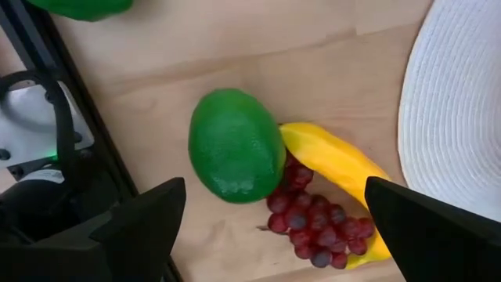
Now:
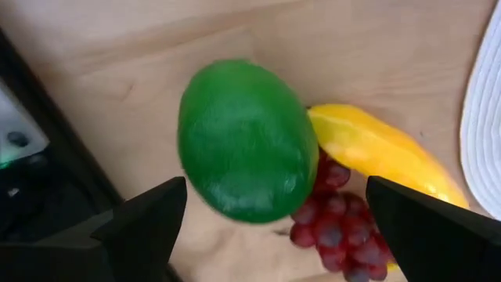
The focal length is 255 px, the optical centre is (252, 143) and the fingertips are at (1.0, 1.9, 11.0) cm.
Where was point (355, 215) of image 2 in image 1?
[317, 208]
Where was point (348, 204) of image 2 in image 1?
[314, 200]
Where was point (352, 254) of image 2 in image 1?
[315, 238]
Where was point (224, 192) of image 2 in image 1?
[219, 179]
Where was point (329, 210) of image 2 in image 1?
[297, 203]
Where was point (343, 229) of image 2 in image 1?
[307, 217]
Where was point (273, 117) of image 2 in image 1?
[253, 126]
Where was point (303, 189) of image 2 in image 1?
[273, 178]
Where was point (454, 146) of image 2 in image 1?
[396, 159]
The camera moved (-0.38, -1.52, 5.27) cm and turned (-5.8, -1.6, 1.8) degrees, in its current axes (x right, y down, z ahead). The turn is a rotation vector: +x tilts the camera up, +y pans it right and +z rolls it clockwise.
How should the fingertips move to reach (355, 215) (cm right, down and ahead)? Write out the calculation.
Match in image 1: (317, 208)
Lens distortion: small
With the camera's turn undone = (317, 208) rotated by (5.8, 1.6, -1.8) degrees = (325, 179)
Parallax in y = 179 − 215 = -36 px
Pixels from centre = 179 − 143 = 36 px
Depth = (focal length × move down − pixels from centre × move ahead) ÷ parallax = (255 × (-1.52) − 36 × 5.27) ÷ (-36) = (-387.6 − 189.72) ÷ (-36) = -577.32 ÷ (-36) = 16.0 cm
Right of the camera = (x − centre x) × depth ÷ focal length = (355 − 252) × 16.0 ÷ 255 = 6.5 cm
Down from the camera = (y − centre y) × depth ÷ focal length = (215 − 143) × 16.0 ÷ 255 = 4.5 cm
Offset = (right, down, depth) − fingertips = (6.5, 4.5, 16.0) − (1.0, 1.9, 11.0) = (5.5, 2.6, 5.0) cm
Between the fingers? no
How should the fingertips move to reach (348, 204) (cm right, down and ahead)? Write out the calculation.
Match in image 1: (314, 200)
Lens distortion: small
With the camera's turn undone = (314, 200) rotated by (5.8, 1.6, -1.8) degrees = (322, 172)
Parallax in y = 172 − 204 = -32 px
Pixels from centre = 172 − 143 = 29 px
Depth = (focal length × move down − pixels from centre × move ahead) ÷ parallax = (255 × (-1.52) − 29 × 5.27) ÷ (-32) = (-387.6 − 152.83) ÷ (-32) = -540.43 ÷ (-32) = 16.9 cm
Right of the camera = (x − centre x) × depth ÷ focal length = (348 − 252) × 16.9 ÷ 255 = 6.4 cm
Down from the camera = (y − centre y) × depth ÷ focal length = (204 − 143) × 16.9 ÷ 255 = 4.0 cm
Offset = (right, down, depth) − fingertips = (6.4, 4.0, 16.9) − (1.0, 1.9, 11.0) = (5.4, 2.1, 5.9) cm
Between the fingers? no
